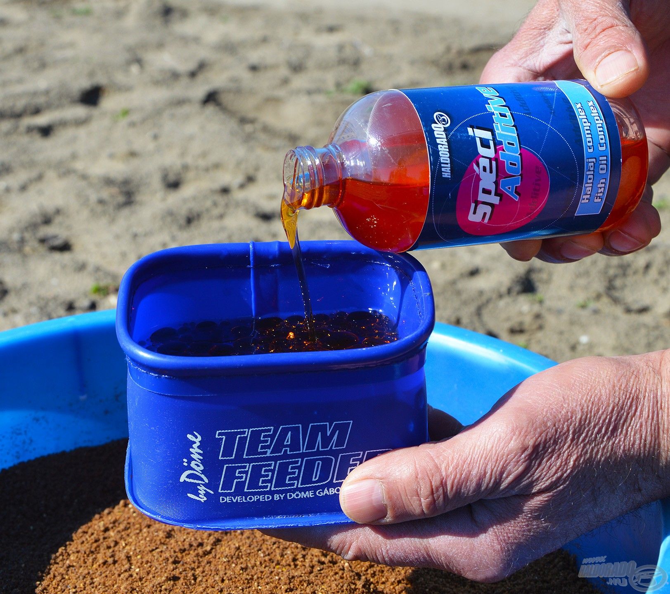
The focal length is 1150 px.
The longest visible dimension of the plastic bottle at [472, 166] is 15.5 cm.
The longest visible dimension of the bowl rim is 12.4 cm.
The plastic bottle at [472, 166] measures 6.6 cm across.
In this image, the depth of the plastic bottle at [472, 166] is roughly 47.4 cm.
The blue eva bowl at [275, 396] measures 12.9 cm across.
A grasp on the blue bottle label requires a jaw opening of about 8.1 cm.
The distance between the lens and the blue eva bowl at [275, 396] is 44.8 cm.
